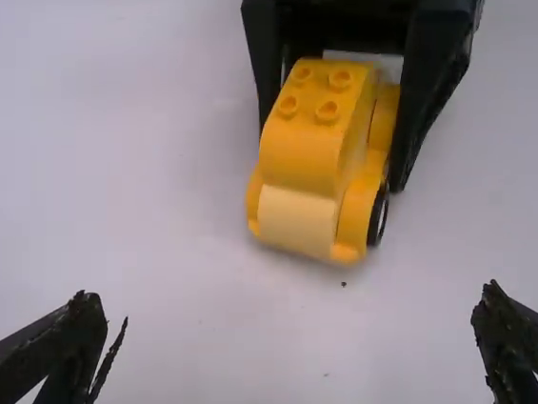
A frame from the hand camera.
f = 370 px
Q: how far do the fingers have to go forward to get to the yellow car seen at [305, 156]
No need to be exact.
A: 2 inches
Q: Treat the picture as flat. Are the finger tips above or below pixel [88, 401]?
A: above
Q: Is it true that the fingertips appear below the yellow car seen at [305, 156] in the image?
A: yes
